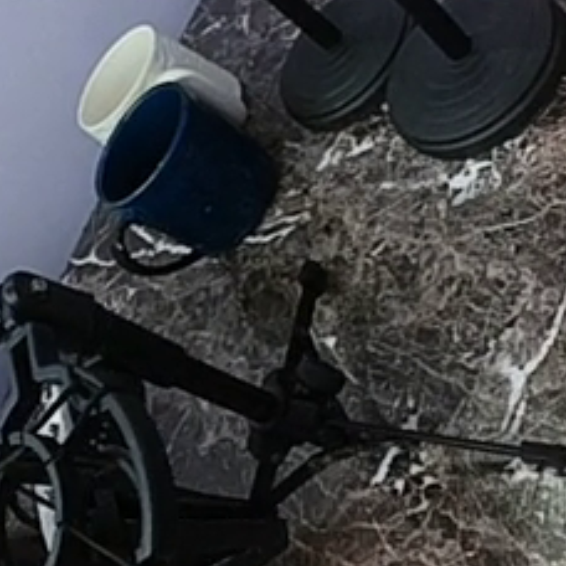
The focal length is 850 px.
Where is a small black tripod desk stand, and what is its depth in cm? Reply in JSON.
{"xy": [467, 73], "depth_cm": 43.4}
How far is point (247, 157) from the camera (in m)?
0.537
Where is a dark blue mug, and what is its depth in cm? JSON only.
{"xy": [182, 172], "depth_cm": 50.2}
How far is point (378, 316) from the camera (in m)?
0.435
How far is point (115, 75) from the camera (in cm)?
63.3
